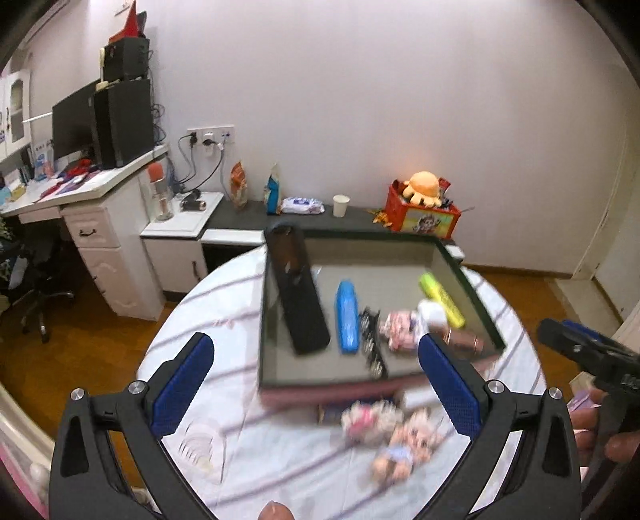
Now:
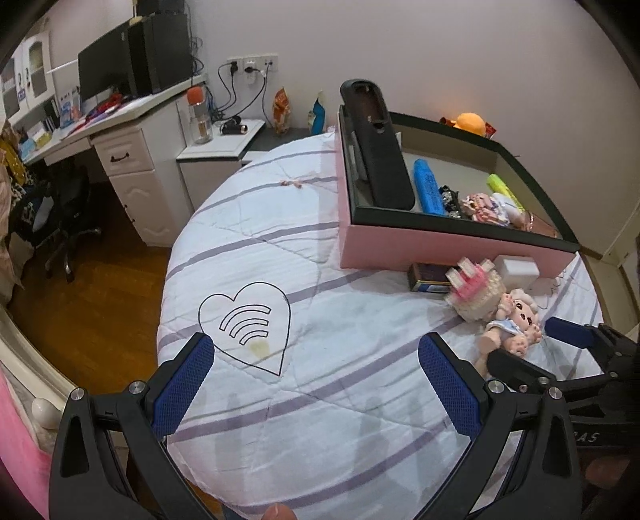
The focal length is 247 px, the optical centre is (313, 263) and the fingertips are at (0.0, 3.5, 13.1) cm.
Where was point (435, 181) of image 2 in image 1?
[356, 307]
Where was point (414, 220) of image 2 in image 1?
[312, 383]
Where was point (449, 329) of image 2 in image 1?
[348, 448]
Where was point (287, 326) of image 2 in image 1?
[224, 452]
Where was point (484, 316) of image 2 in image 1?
[380, 441]
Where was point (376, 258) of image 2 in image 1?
[287, 402]
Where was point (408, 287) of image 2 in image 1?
[315, 419]
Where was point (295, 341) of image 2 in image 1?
[230, 462]
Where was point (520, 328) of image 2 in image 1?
[410, 452]
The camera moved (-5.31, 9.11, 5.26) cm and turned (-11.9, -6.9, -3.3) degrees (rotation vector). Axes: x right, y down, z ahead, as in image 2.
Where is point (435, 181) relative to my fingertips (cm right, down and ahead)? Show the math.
Same point in image 1: (356, 307)
Lens distortion: too large to triangulate
Depth ≈ 25.1 cm
Right of the camera ≈ 14.2 cm
Down from the camera ≈ -9.5 cm
From the fingertips = (right, down, depth) - fingertips = (14.2, -9.5, 25.1) - (0.0, 3.5, 13.1) = (14.2, -13.0, 12.0) cm
Between the fingers? no
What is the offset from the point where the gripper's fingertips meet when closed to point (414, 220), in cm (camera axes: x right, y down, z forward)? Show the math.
Same point in image 1: (312, 383)
Lens distortion: too large to triangulate
Depth ≈ 15.4 cm
Right of the camera ≈ 6.8 cm
Down from the camera ≈ -2.9 cm
From the fingertips = (right, down, depth) - fingertips = (6.8, -2.9, 15.4) - (0.0, 3.5, 13.1) = (6.8, -6.4, 2.3) cm
Between the fingers? no
